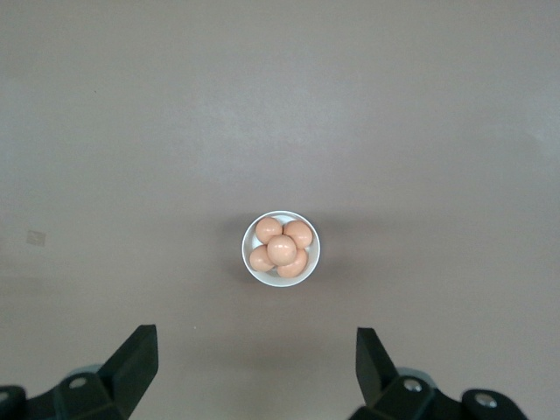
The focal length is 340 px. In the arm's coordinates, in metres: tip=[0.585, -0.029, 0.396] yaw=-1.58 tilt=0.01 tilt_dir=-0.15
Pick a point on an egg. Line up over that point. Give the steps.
Egg: pixel (281, 248)
Where the gripper would land: (272, 227)
Error right in the picture ≈ 0.013 m
Error up in the picture ≈ -0.031 m
Picture right, in the arm's axes = (cos(yaw), sin(yaw)) = (cos(-1.58), sin(-1.58)) = (-0.009, -1.000)
Picture up, in the arm's axes = (-sin(yaw), cos(yaw)) = (1.000, -0.009)
Move = error right × picture right + error up × picture up = 0.013 × (-0.009, -1.000) + (-0.031) × (1.000, -0.009) = (-0.031, -0.013) m
New position = tip + move = (0.585, -0.029) + (-0.031, -0.013) = (0.554, -0.042) m
Distance to move = √((-0.031)² + (-0.013)²) = 0.034 m
Lined up before the move (within 0.02 m)? 0.034 ≥ 0.02, so no
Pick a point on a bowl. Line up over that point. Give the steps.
Bowl: pixel (269, 277)
Where the gripper would land: (272, 227)
Error right in the picture ≈ -0.006 m
Error up in the picture ≈ -0.082 m
Picture right, in the arm's axes = (cos(yaw), sin(yaw)) = (cos(-1.58), sin(-1.58)) = (-0.009, -1.000)
Picture up, in the arm's axes = (-sin(yaw), cos(yaw)) = (1.000, -0.009)
Move = error right × picture right + error up × picture up = -0.006 × (-0.009, -1.000) + (-0.082) × (1.000, -0.009) = (-0.082, 0.007) m
New position = tip + move = (0.585, -0.029) + (-0.082, 0.007) = (0.503, -0.022) m
Distance to move = √((-0.082)² + 0.007²) = 0.082 m
Lined up before the move (within 0.02 m)? 0.082 ≥ 0.02, so no
